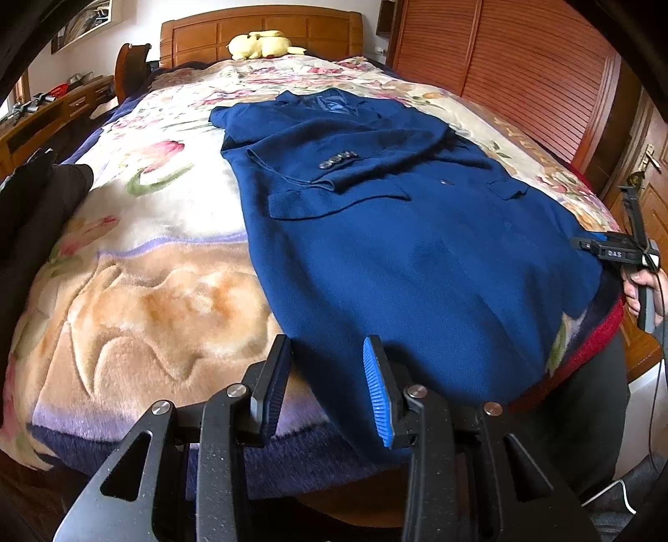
How far is the spot at (367,452) from me, looking through this camera?
3.9 inches
Give the depth of the floral blanket @ (138,292) relative to the camera.
5.0 inches
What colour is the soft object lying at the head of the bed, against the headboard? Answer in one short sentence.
It is pale yellow.
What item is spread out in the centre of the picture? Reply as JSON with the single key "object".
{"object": "coat"}
Along the optical axis, what's the offset from the spot at (347,410) to the spot at (519,232)?
4.0 inches
Given 5 inches, is the navy coat @ (417,233) nearer the camera than that? (Y/N)
N
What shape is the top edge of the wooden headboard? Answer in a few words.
Gently curved, like a low arch
